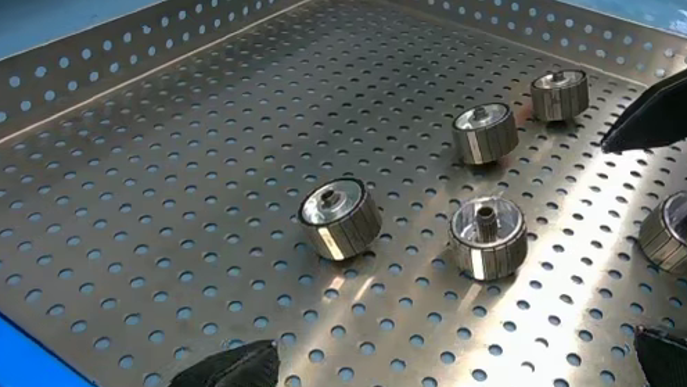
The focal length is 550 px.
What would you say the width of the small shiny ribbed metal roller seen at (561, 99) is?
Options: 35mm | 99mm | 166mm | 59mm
35mm
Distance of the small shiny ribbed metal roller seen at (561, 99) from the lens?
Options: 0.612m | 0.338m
0.338m
